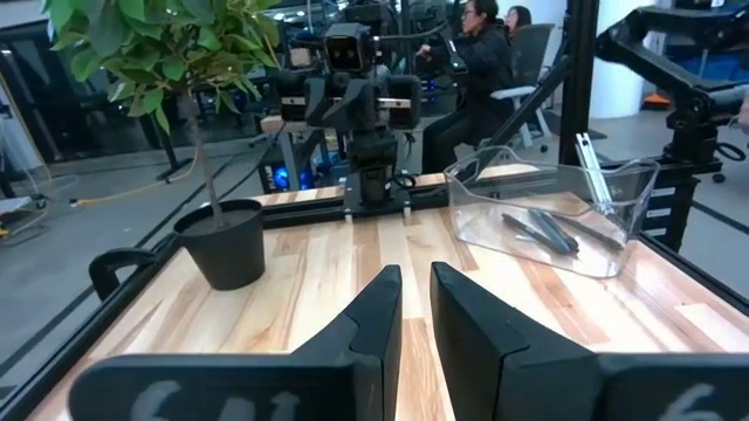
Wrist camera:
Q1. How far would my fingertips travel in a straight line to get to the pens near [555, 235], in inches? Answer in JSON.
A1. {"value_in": 17}

